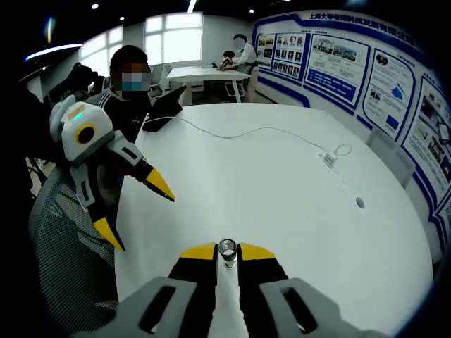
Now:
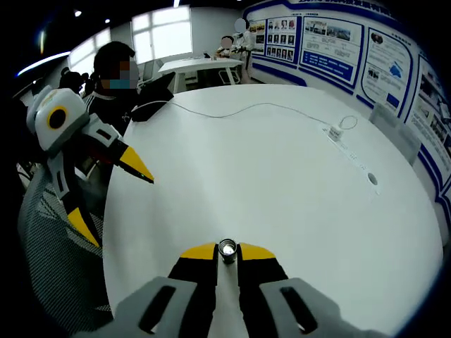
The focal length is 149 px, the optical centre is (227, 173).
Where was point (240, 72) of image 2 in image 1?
[246, 85]
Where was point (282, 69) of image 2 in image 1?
[287, 85]
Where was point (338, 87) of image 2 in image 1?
[340, 107]
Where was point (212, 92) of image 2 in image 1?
[219, 109]
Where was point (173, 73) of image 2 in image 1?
[183, 87]
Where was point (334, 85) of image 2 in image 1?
[336, 105]
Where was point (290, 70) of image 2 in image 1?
[295, 87]
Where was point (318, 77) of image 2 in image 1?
[321, 96]
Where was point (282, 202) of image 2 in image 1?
[276, 221]
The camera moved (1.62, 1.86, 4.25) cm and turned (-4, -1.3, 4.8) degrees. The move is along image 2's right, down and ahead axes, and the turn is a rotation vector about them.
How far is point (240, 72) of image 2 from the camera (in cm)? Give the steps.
In image 1: (246, 85)
Lens distortion: too large to triangulate
Estimated depth ≈ 199.6 cm
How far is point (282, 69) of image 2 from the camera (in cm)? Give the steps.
In image 1: (287, 85)
Lens distortion: too large to triangulate
Estimated depth ≈ 235.1 cm
